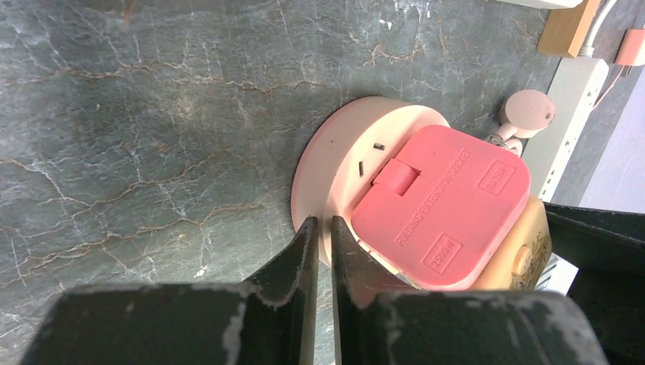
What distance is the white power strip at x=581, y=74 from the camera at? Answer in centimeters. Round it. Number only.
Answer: 31
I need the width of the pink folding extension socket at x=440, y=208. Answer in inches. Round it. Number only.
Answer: 2
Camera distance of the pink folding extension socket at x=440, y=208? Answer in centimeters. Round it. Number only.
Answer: 14
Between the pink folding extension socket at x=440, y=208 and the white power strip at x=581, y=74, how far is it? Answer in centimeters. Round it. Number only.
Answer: 28
